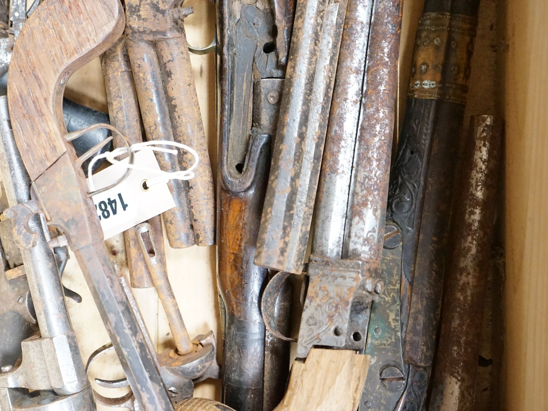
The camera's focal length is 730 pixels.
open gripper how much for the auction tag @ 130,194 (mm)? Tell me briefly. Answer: About 36 mm across.
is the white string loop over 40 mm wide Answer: no
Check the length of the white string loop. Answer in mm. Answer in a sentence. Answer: It measures roughly 57 mm.
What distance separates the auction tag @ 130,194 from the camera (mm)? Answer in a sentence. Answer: Its depth is about 382 mm.
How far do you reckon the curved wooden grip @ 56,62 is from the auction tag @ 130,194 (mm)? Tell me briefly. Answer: Somewhere around 78 mm.
